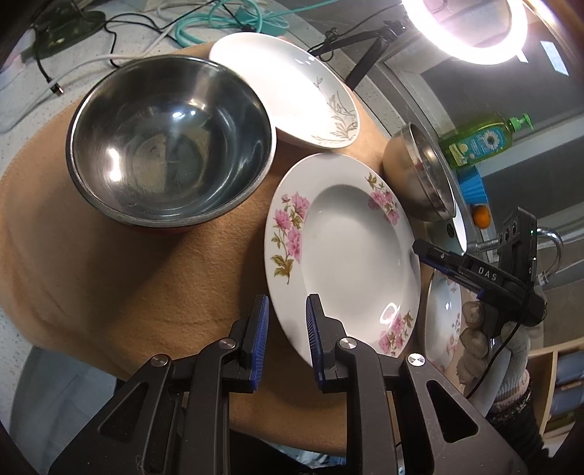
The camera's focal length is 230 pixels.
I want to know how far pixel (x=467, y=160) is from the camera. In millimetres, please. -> about 388 millimetres
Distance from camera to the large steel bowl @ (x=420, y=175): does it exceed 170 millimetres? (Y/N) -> Y
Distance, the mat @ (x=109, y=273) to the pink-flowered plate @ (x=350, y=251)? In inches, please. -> about 7.7 inches
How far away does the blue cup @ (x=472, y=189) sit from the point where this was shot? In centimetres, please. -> about 42.8 centimetres
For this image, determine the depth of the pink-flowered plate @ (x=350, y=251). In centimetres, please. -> about 20.4 centimetres
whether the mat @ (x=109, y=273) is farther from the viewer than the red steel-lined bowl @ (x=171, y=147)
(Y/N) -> N
